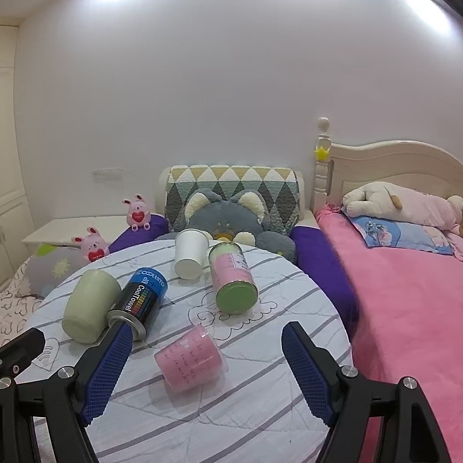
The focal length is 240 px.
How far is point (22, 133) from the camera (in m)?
1.246
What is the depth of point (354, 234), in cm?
90.7
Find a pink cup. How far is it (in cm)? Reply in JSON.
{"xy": [191, 359], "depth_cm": 23.8}
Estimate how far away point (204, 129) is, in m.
1.117
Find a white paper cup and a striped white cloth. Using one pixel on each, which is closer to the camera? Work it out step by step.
White paper cup: pixel (191, 241), depth ≈ 46.1 cm
Striped white cloth: pixel (243, 434), depth ≈ 19.8 cm
Compare the depths: 19.8 < 46.1
Closer to the camera: striped white cloth
